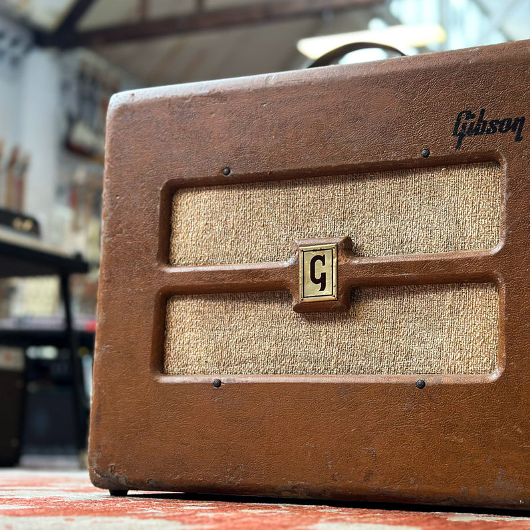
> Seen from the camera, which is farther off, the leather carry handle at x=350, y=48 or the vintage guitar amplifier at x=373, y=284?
leather carry handle
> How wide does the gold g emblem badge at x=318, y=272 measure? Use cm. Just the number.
3.8
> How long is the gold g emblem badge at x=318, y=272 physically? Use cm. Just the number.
5.6
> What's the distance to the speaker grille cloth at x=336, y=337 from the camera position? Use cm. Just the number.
128.0
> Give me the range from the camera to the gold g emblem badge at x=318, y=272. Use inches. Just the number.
50.5
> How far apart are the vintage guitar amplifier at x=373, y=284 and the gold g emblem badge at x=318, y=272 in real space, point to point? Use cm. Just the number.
5.7
